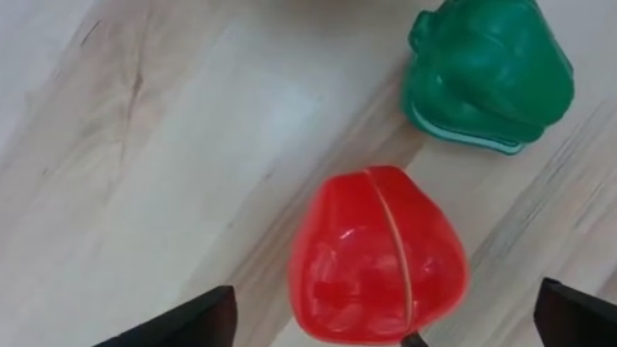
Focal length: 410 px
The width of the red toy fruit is 6 cm.
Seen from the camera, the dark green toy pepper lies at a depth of 12 cm.
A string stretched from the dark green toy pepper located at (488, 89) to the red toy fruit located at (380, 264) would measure 6 cm.
